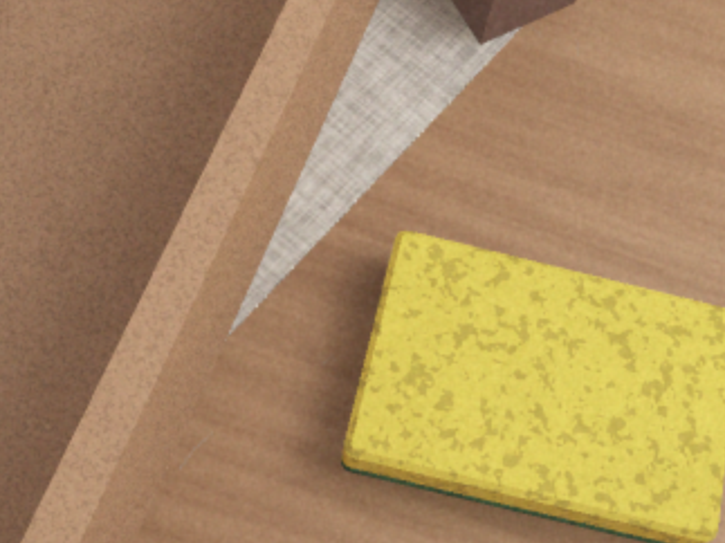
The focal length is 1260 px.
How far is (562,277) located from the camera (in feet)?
1.28

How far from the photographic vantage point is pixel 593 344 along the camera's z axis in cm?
38.3

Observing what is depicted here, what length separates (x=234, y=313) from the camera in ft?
1.30

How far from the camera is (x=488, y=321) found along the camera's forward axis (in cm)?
38.3

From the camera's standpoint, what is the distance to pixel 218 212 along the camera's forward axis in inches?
13.12

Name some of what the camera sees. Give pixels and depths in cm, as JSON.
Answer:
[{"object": "sponge", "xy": [546, 393], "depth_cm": 37.6}]

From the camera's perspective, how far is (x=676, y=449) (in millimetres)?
373

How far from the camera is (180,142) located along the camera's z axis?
1.372ft

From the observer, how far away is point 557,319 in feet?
1.26
